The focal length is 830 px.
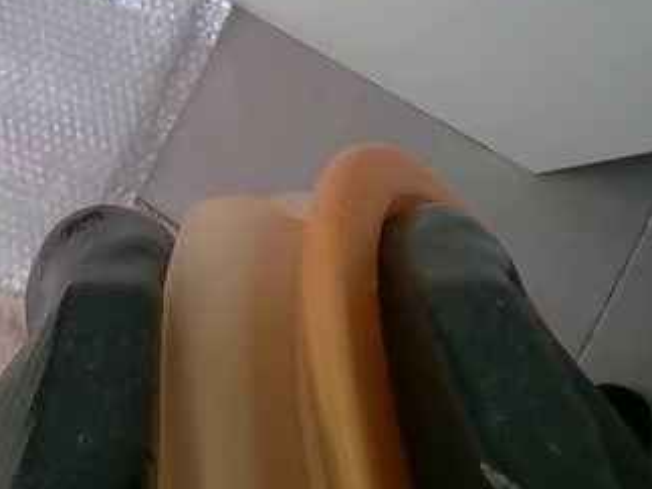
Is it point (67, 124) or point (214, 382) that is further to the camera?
point (67, 124)

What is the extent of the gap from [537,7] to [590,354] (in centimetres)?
37.1

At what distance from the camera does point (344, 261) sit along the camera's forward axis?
0.277 ft

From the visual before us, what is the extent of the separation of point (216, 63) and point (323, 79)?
0.087 m

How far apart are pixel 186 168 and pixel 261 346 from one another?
0.567m

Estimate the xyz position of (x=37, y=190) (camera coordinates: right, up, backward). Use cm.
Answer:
(-22.1, 4.1, -60.4)

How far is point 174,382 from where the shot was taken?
0.079 m

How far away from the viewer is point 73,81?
23.95 inches

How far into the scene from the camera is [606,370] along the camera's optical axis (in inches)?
28.11

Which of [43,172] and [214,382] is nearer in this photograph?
[214,382]

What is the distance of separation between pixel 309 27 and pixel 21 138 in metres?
0.237

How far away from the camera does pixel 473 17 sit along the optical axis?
467mm

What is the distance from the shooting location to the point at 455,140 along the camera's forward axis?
2.236ft

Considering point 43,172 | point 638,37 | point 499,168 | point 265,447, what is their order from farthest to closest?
point 499,168, point 43,172, point 638,37, point 265,447

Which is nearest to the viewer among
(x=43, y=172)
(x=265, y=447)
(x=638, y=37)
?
(x=265, y=447)

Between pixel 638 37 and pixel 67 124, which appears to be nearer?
pixel 638 37

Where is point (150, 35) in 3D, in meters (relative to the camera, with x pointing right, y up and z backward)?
(-0.137, 0.164, -0.620)

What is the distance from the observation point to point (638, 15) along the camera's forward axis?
389 mm

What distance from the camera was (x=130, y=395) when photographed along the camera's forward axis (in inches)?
2.79

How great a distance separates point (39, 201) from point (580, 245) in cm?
43.9

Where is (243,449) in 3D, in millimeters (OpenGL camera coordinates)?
(-8, -18, -74)

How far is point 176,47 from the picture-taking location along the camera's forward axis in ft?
2.055

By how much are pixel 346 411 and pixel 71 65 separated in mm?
590
